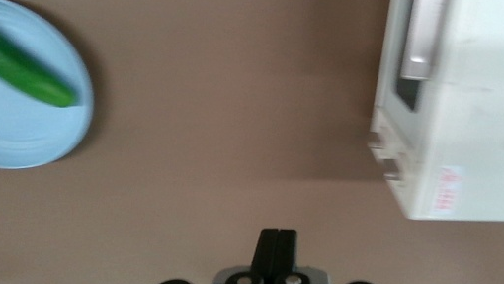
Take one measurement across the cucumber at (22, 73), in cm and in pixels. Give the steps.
Actual size ≈ 4.1 cm
Edges: (13, 86), (34, 59)
Size in the image = √((34 - 13)² + (86 - 59)²) = 34 px
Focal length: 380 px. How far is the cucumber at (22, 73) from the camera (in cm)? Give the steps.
Depth = focal length × actual size / size in the image = 380 × 4.1 / 34 = 45.8 cm
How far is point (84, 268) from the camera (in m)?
0.606
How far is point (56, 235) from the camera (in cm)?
57.9
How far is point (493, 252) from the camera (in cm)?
68.2
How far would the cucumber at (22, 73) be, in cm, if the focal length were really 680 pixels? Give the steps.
Depth = focal length × actual size / size in the image = 680 × 4.1 / 34 = 82.0 cm
